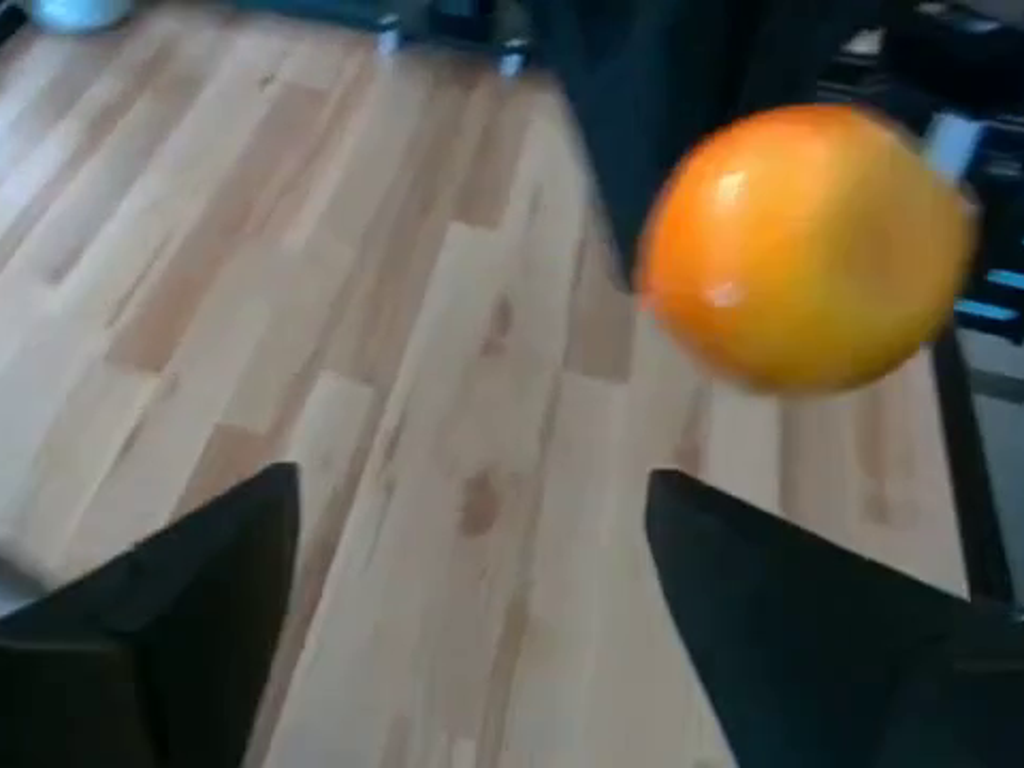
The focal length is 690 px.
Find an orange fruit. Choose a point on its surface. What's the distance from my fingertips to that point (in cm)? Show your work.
Where the fingertips would meet: at (475, 511), depth ~ 11.0 cm
Orange fruit: at (807, 242), depth ~ 6.8 cm
Ahead = object depth - fingertip depth = 6.8 - 11.0 = -4.2 cm
Right of the fingertips ~ 2.9 cm
Down from the fingertips ~ -3.4 cm
Total distance = sqrt(ahead**2 + right**2 + down**2) = sqrt((-4.2)**2 + 2.9**2 + (-3.4)**2) = 6.1 cm
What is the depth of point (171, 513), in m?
0.360
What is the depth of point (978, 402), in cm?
41.7
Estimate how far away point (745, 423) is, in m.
0.402
